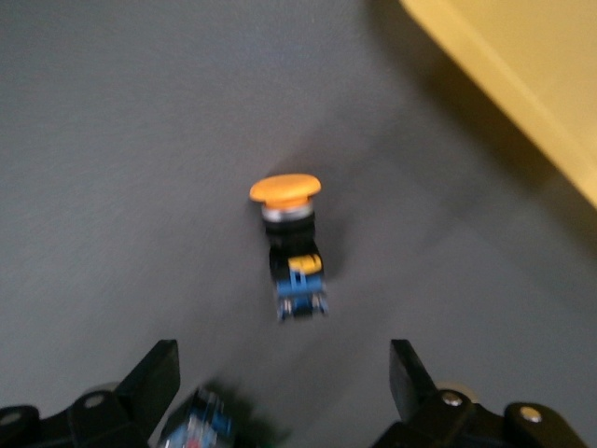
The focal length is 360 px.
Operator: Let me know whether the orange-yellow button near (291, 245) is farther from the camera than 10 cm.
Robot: Yep.
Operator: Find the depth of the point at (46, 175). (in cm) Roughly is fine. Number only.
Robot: 20
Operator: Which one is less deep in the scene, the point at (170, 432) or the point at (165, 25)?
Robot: point at (165, 25)
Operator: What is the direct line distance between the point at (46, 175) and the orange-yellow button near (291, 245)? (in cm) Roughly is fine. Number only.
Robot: 14
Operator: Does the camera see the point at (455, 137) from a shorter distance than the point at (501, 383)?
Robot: Yep.
